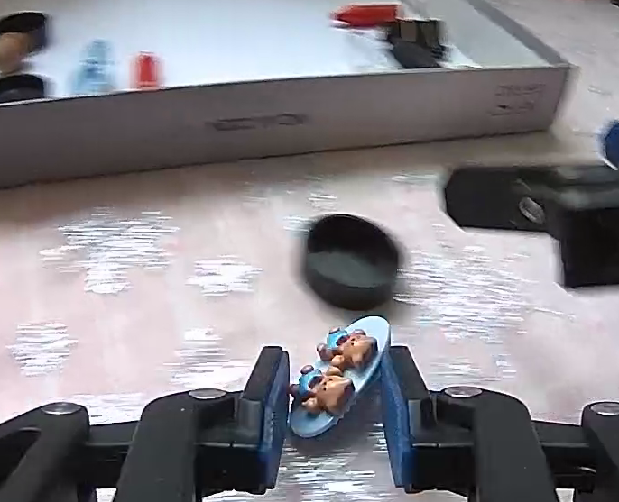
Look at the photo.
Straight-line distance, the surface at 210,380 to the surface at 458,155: 15.5 cm.
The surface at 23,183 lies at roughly 22.8 cm from the camera.
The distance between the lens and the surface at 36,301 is 19.2 cm.
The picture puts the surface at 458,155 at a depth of 28.0 cm.
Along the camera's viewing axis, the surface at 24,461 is 8.0 cm out.
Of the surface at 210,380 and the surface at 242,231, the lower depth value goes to the surface at 210,380.
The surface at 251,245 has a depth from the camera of 22.2 cm.
